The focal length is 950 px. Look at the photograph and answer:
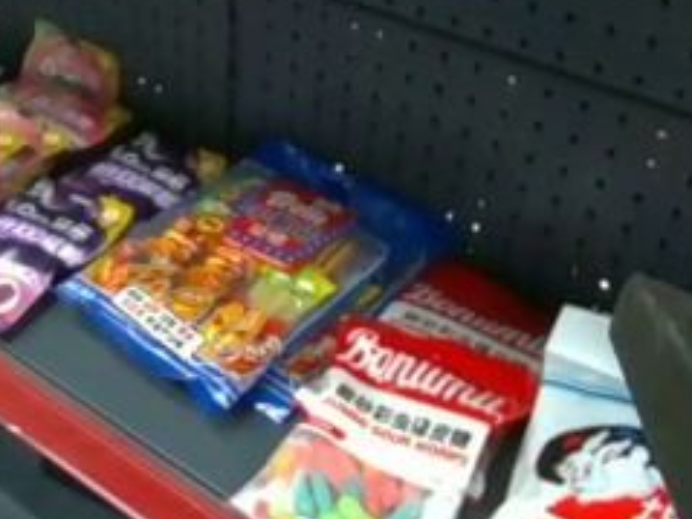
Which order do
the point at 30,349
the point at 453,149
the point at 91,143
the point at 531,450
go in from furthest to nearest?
1. the point at 91,143
2. the point at 453,149
3. the point at 30,349
4. the point at 531,450

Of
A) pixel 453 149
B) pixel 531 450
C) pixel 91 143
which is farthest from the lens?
pixel 91 143

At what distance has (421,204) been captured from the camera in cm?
75.5

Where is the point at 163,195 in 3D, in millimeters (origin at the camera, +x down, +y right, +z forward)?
(-50, -145, 754)

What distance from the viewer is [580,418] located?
0.559 meters

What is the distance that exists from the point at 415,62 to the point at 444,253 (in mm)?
147

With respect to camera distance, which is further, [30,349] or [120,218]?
[120,218]

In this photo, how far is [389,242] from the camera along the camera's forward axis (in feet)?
2.335

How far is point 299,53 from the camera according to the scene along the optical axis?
2.441 ft

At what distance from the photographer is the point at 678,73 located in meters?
0.602

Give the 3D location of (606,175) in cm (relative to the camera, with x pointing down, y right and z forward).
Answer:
(-5.2, 16.2, 65.8)

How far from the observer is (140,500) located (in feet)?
1.869

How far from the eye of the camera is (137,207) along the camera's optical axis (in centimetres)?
73.7

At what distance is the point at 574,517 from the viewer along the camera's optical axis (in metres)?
0.522

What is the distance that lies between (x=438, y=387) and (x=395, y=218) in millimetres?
188

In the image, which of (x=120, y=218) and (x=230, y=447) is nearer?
(x=230, y=447)

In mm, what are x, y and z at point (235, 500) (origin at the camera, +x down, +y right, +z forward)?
(138, -63, 536)

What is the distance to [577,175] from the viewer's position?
67.0cm

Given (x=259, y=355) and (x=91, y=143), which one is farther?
(x=91, y=143)

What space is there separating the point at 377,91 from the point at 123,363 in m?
0.274

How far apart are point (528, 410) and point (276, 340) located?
0.158 m

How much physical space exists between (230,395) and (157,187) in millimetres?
248

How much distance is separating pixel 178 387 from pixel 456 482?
0.189m
